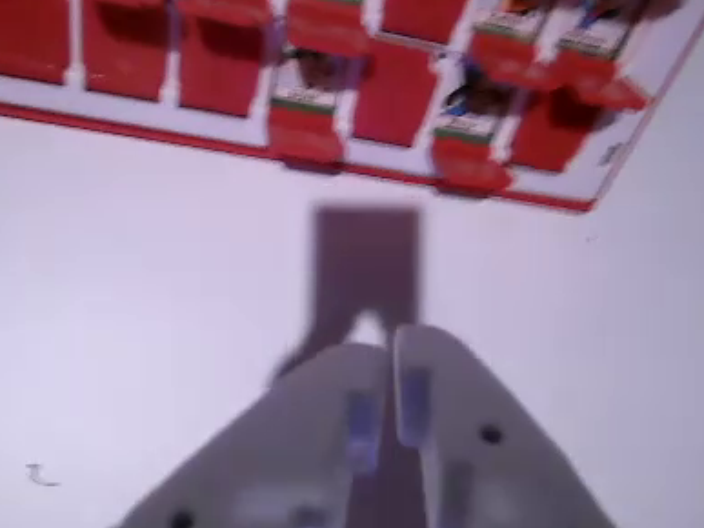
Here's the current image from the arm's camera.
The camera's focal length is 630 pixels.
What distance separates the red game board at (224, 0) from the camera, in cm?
20.5cm.
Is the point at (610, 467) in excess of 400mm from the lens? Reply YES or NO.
NO
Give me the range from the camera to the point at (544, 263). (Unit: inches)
Roughly 11.1in from the viewpoint.
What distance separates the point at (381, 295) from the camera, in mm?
Depth: 262mm.
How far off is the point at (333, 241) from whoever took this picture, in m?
0.259m.
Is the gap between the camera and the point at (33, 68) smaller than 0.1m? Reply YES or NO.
NO
